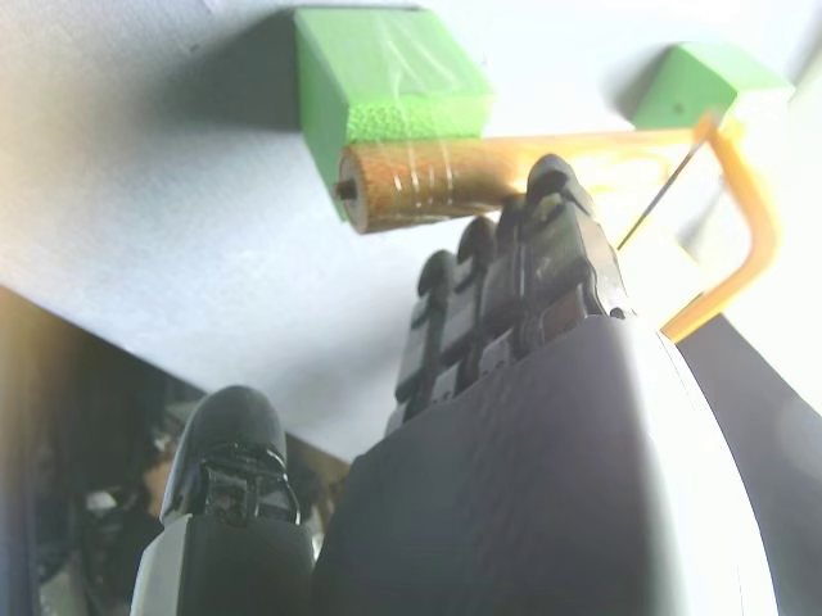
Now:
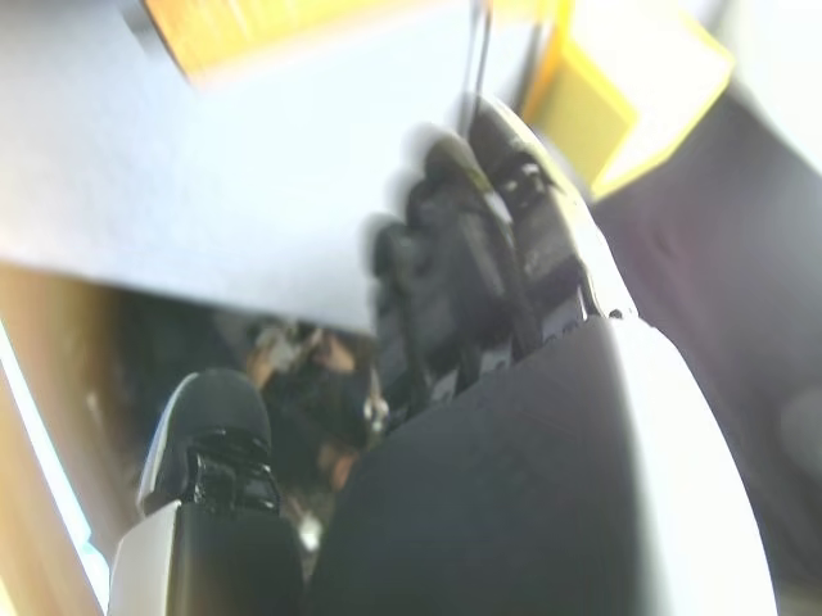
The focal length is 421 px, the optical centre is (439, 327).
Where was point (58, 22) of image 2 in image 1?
[229, 142]
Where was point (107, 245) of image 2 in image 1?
[161, 318]
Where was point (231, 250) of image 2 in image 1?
[262, 345]
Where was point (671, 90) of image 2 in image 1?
[662, 288]
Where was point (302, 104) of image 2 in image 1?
[376, 240]
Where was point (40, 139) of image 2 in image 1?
[163, 219]
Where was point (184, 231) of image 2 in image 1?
[233, 320]
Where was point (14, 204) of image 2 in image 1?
[108, 265]
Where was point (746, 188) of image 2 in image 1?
[708, 376]
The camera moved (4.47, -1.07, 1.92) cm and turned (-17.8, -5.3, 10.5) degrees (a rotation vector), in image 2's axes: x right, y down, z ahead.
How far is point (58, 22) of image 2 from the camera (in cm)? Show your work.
Same point in image 1: (229, 142)
Lens distortion: too large to triangulate
Depth by eye ~ 15.6 cm
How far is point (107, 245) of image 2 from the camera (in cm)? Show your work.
Same point in image 1: (161, 318)
Lens distortion: small
With the camera's turn undone = (161, 318) rotated by (17.8, 5.3, -10.5) degrees = (196, 235)
Shift in x = 196 - 107 = 89 px
Pixels from centre = 196 - 439 = -243 px
Depth = (focal length * move right - pixels from centre * move ahead) / shift = (421 * 4.47 - (-243) * 1.92) / 89 = (1881.87 - (-466.56)) / 89 = 2348.43 / 89 = 26.4 cm
